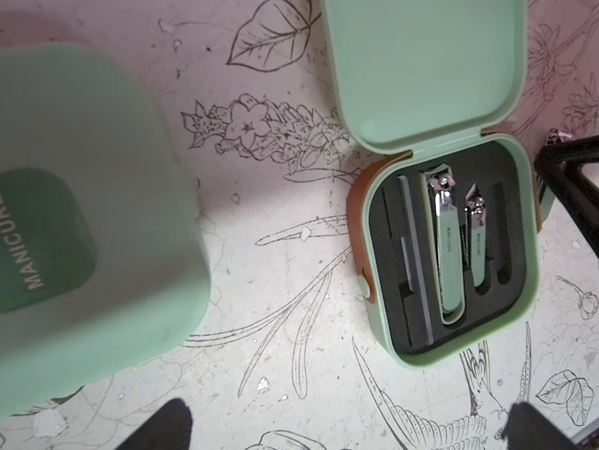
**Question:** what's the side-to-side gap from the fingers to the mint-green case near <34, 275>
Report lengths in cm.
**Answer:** left: 10.5 centimetres

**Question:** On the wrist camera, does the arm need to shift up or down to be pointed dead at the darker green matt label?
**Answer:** up

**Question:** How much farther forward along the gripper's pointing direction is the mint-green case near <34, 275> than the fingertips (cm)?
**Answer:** roughly 3.6 centimetres

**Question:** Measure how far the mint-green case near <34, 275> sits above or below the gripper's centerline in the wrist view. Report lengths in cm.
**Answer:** up: 1.9 centimetres

